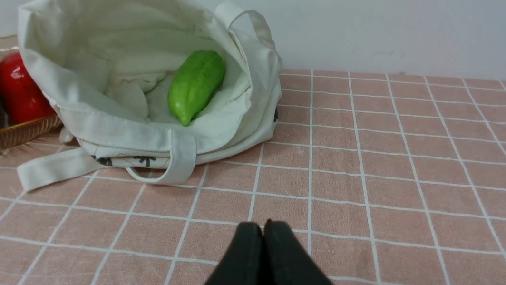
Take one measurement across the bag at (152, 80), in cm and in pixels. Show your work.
True span ≈ 21.3 cm
Edge pixels: (39, 86), (278, 74)
Span in the image = √((278 - 39)² + (86 - 74)²) = 239 px
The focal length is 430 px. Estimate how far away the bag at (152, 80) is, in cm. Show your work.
Depth = focal length × true span / span in the image = 430 × 21.3 / 239 = 38.3 cm
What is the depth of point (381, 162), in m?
0.411
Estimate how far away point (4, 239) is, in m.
0.326
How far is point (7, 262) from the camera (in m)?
0.308
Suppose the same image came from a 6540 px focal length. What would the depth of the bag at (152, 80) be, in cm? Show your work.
Depth = focal length × true span / span in the image = 6540 × 21.3 / 239 = 582.9 cm
